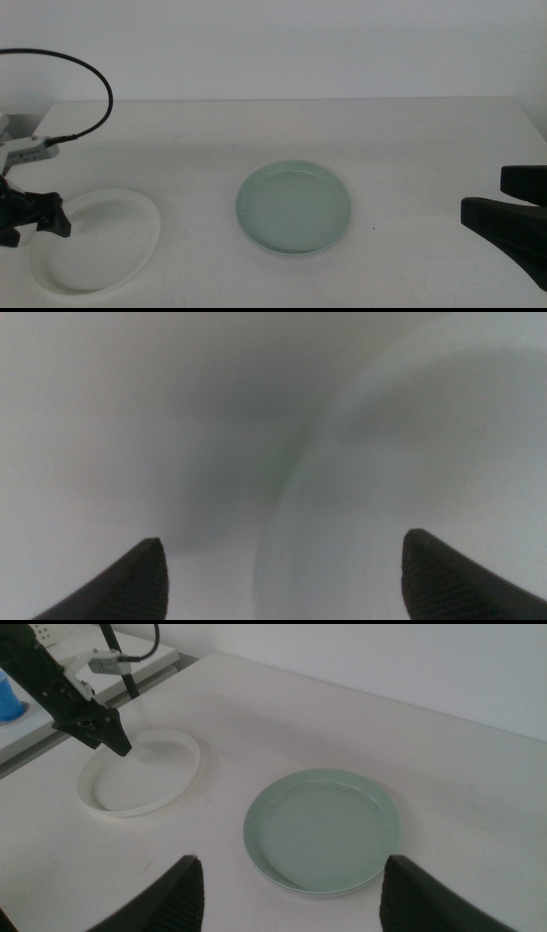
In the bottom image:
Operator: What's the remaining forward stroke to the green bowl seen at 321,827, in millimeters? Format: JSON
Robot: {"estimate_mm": 327}
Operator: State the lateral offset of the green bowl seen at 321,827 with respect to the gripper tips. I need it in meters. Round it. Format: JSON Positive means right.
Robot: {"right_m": 0.05}
